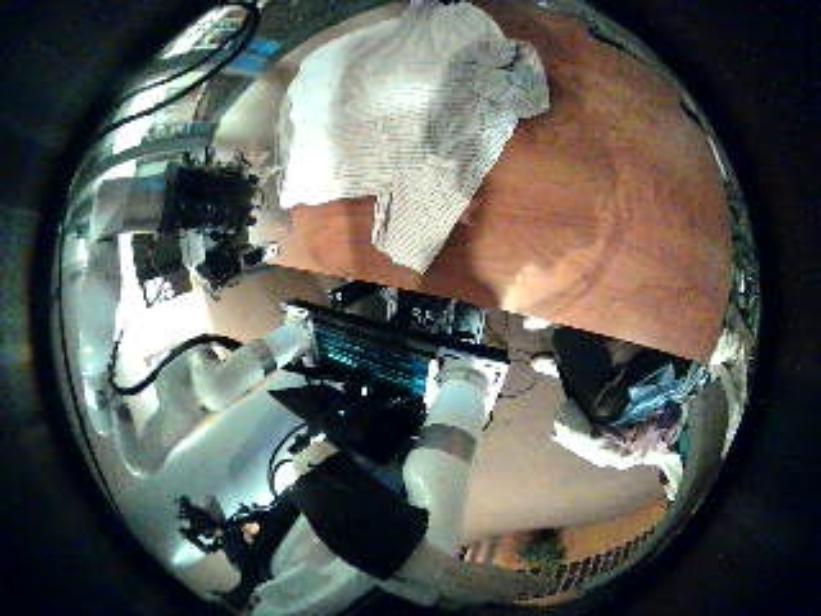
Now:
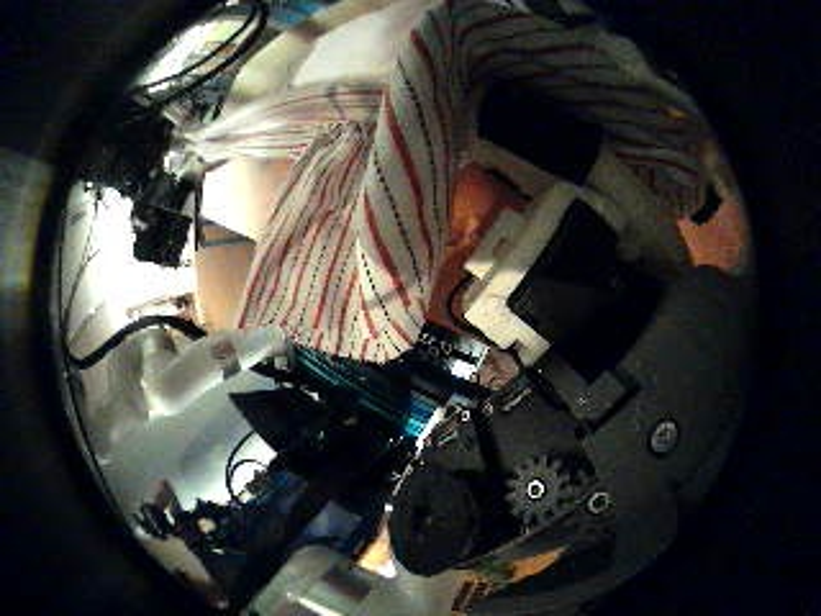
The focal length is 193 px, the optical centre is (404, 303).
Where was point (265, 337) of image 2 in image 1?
[294, 337]
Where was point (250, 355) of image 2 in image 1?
[283, 355]
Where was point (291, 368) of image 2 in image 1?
[316, 363]
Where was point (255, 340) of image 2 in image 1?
[286, 340]
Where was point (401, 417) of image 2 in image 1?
[408, 380]
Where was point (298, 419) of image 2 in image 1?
[328, 403]
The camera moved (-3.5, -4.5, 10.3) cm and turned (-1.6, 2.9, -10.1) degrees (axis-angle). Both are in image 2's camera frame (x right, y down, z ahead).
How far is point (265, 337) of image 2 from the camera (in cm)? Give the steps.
In image 1: (294, 337)
Lens distortion: too large to triangulate
Depth ≈ 34.7 cm
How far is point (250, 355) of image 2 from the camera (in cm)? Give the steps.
In image 1: (283, 355)
Lens distortion: too large to triangulate
Depth ≈ 30.9 cm
